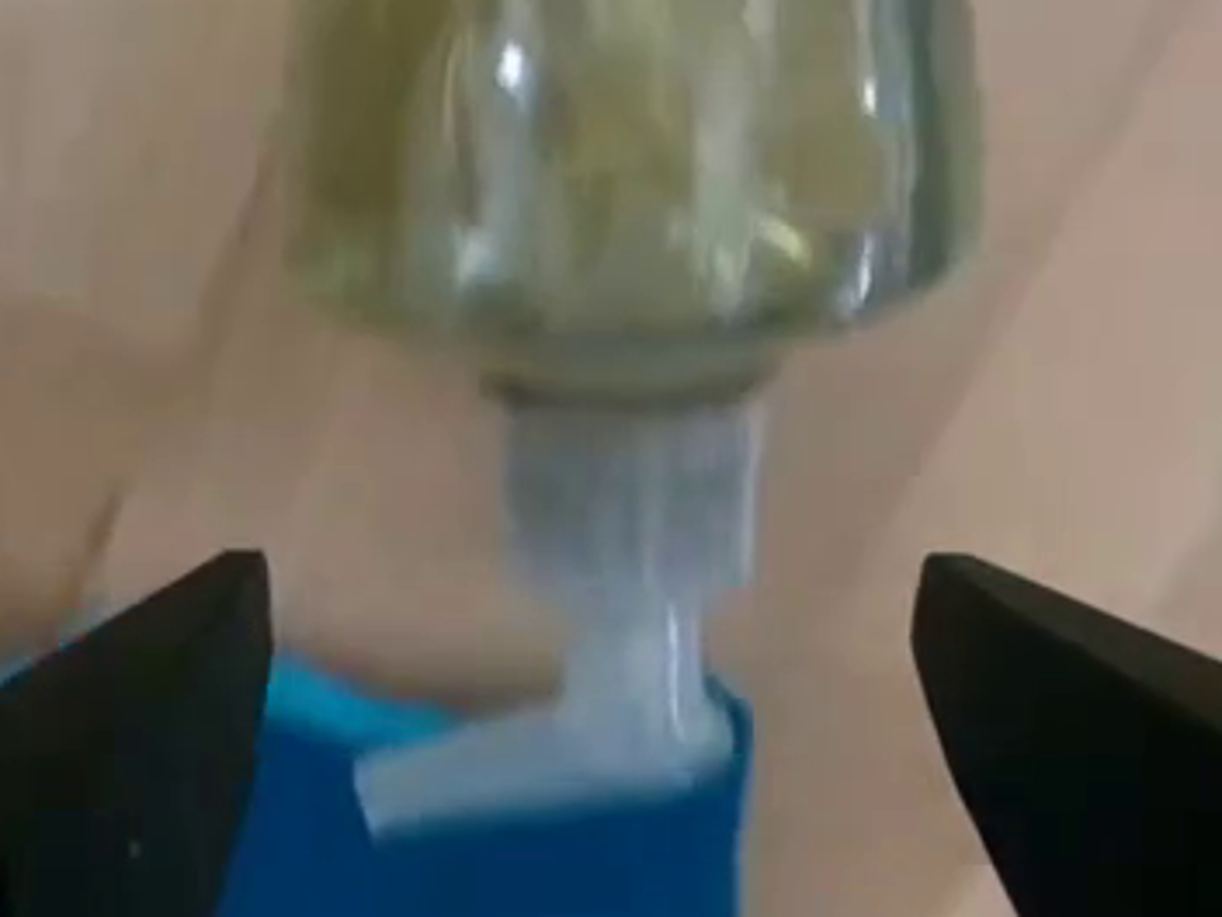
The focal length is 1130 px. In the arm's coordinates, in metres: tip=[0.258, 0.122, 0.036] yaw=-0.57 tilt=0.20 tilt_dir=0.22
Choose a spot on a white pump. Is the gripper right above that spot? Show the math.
White pump: at (588, 675)
Where the gripper would land: (515, 513)
Offset right in the picture ~ 0.011 m
Offset up in the picture ~ -0.024 m
Picture right, in the arm's axes = (cos(yaw), sin(yaw)) = (cos(-0.57), sin(-0.57)) = (0.842, -0.540)
Picture up, in the arm's axes = (-sin(yaw), cos(yaw)) = (0.540, 0.842)
Move = offset right * picture right + offset up * picture up = 0.011 * (0.842, -0.540) + (-0.024) * (0.540, 0.842) = (-0.004, -0.026) m
New position = tip + move = (0.258, 0.122) + (-0.004, -0.026) = (0.254, 0.096) m
Distance to move = sqrt((-0.004)**2 + (-0.026)**2) = 0.026 m
Lined up (within 0.02 m)? 0.026 >= 0.02, so no
